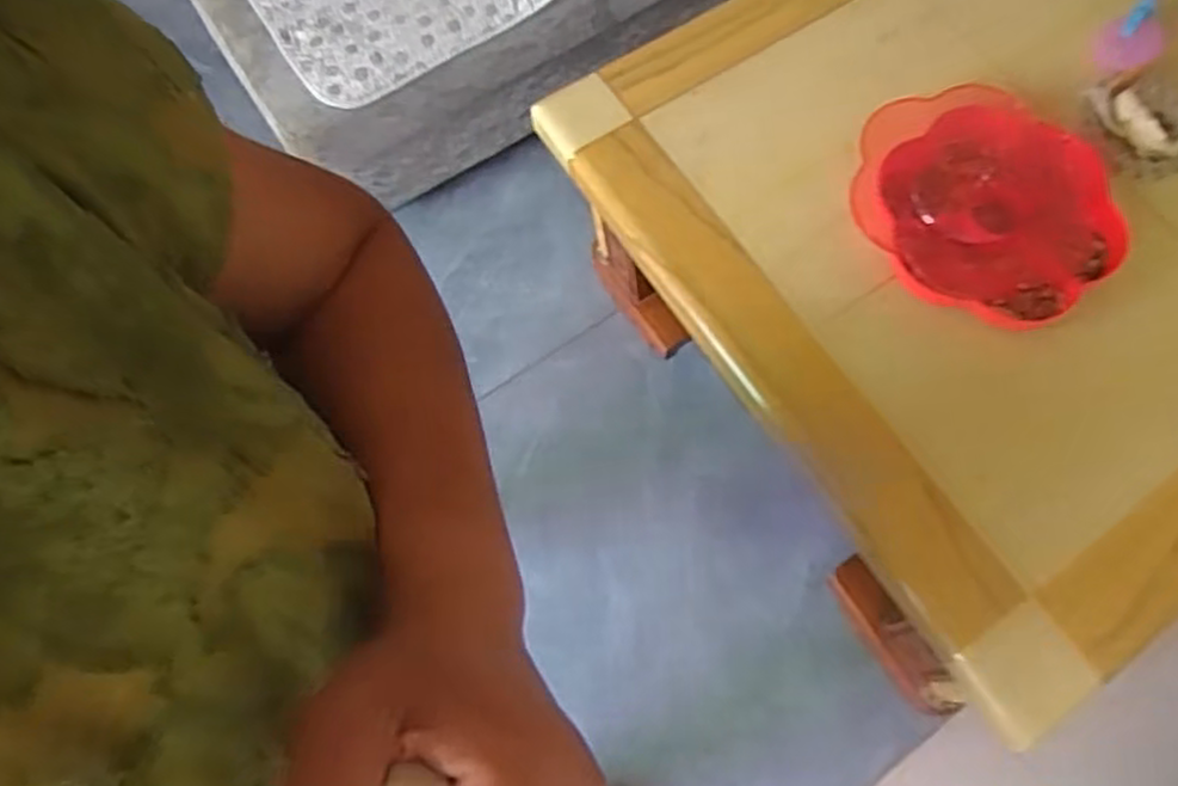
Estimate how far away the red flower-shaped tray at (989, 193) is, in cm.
99.7
